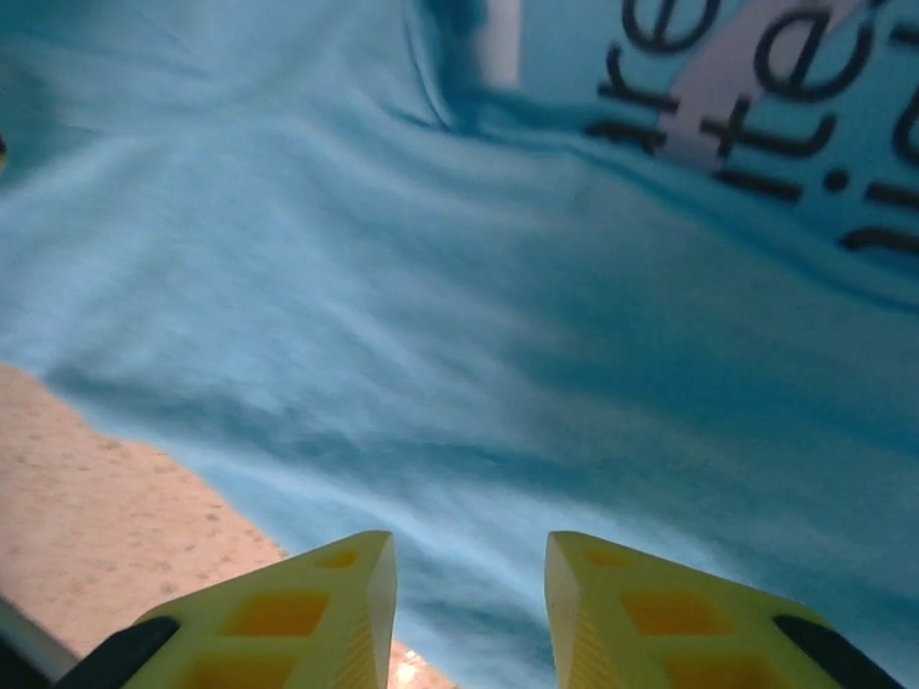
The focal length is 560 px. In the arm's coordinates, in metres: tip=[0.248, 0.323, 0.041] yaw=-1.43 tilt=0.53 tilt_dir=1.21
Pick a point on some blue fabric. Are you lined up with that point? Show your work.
Blue fabric: at (384, 315)
Where the gripper would land: (527, 494)
Error right in the picture ≈ -0.033 m
Error up in the picture ≈ 0.035 m
Picture right, in the arm's axes = (cos(yaw), sin(yaw)) = (cos(-1.43), sin(-1.43)) = (0.140, -0.990)
Picture up, in the arm's axes = (-sin(yaw), cos(yaw)) = (0.990, 0.140)
Move = error right × picture right + error up × picture up = -0.033 × (0.140, -0.990) + 0.035 × (0.990, 0.140) = (0.030, 0.038) m
Target = tip + move = (0.248, 0.323) + (0.030, 0.038) = (0.278, 0.361) m
Distance to move = √(0.030² + 0.038²) = 0.048 m
Lined up (within 0.02 m)? 0.048 ≥ 0.02, so no
